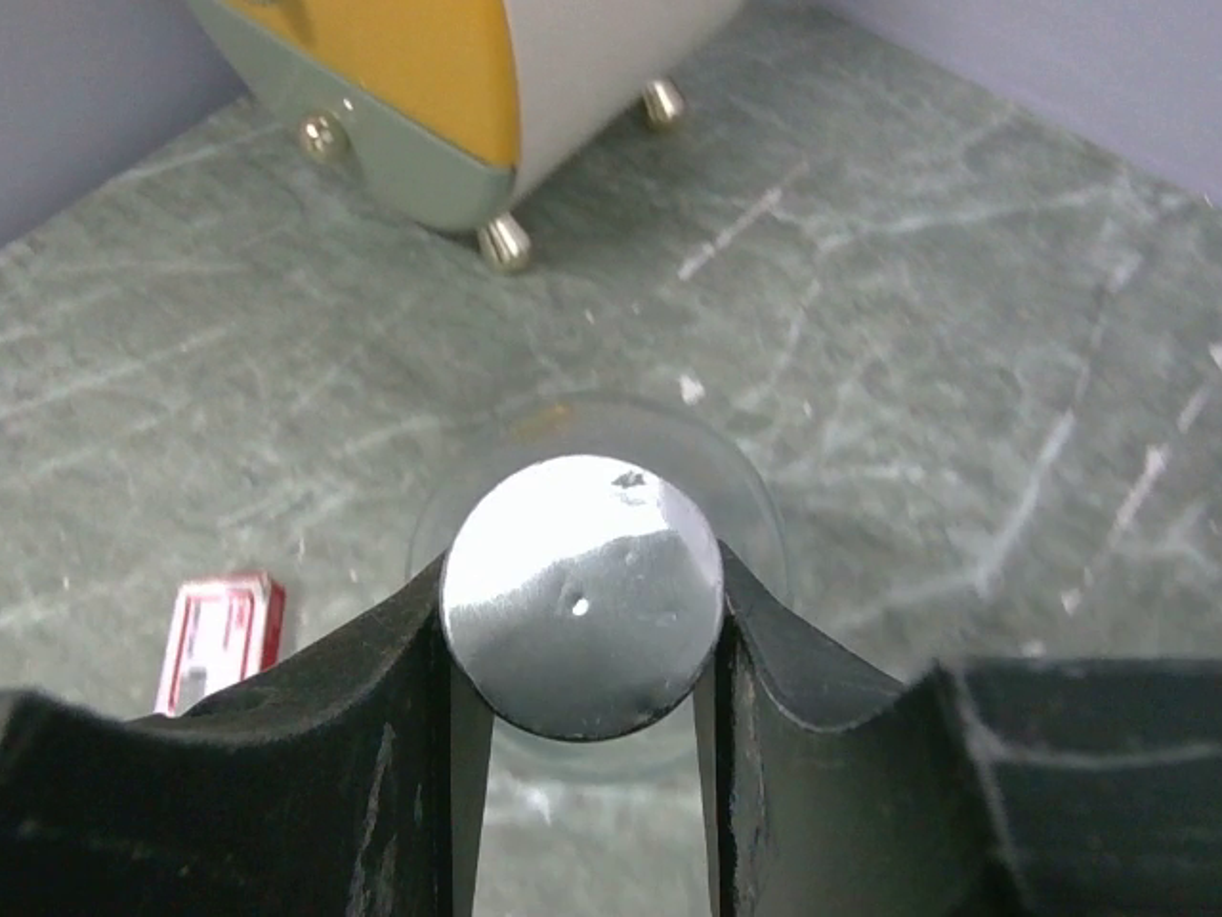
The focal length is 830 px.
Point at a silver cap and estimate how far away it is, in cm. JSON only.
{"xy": [581, 591], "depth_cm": 10.2}
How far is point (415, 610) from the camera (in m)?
0.11
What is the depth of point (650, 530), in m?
0.10
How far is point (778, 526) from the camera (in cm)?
34.9
